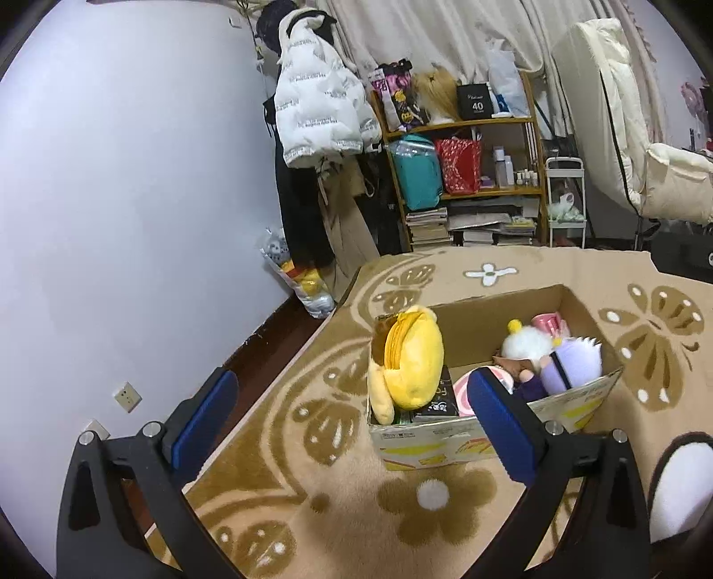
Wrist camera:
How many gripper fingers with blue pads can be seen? Two
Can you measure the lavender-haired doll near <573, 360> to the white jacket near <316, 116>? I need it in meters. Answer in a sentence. The Euclidean distance from the lavender-haired doll near <573, 360> to the white jacket near <316, 116> measures 0.962 m.
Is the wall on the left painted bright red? No, it isn't.
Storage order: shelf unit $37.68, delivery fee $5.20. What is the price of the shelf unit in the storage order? The shelf unit costs $37.68.
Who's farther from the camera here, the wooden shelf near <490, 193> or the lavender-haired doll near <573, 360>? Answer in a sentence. Of the wooden shelf near <490, 193> and the lavender-haired doll near <573, 360>, the more distant from the viewpoint is the wooden shelf.
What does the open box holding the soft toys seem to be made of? Cardboard
